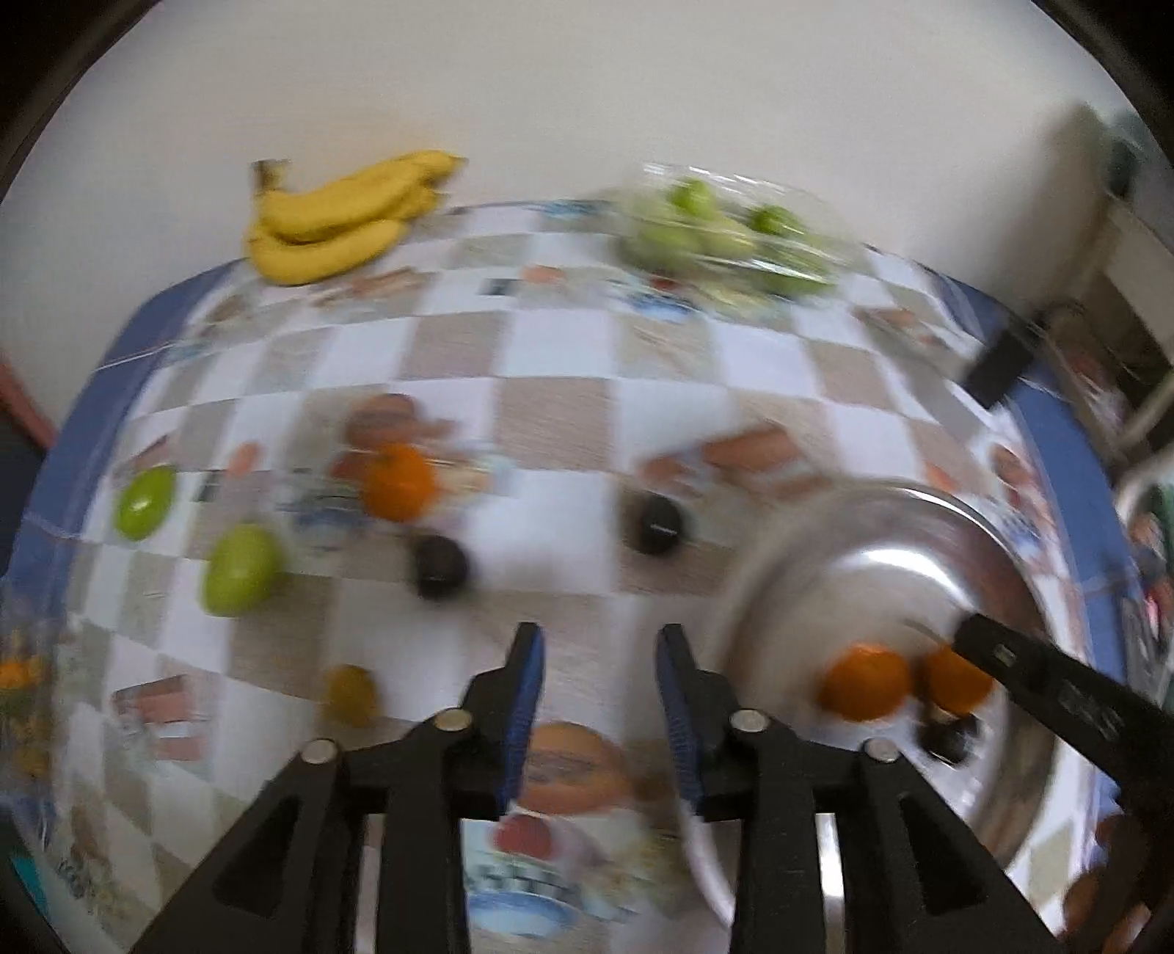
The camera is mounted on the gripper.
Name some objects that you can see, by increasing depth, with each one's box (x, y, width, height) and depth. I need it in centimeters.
1. orange fruit: [922, 647, 72, 69], 14.8 cm
2. orange fruit: [819, 644, 94, 78], 14.9 cm
3. small yellow fruit: [323, 665, 57, 63], 15.0 cm
4. green fruit: [202, 522, 80, 94], 16.3 cm
5. orange fruit: [361, 444, 77, 78], 18.6 cm
6. silver metal bowl: [682, 481, 374, 469], 19.9 cm
7. clear plastic fruit container: [616, 163, 244, 136], 26.2 cm
8. green fruit: [702, 216, 55, 45], 26.3 cm
9. yellow banana bunch: [245, 150, 219, 135], 28.0 cm
10. small yellow fruit: [246, 219, 161, 66], 28.6 cm
11. green fruit: [668, 178, 52, 41], 30.2 cm
12. green fruit: [749, 205, 57, 31], 30.7 cm

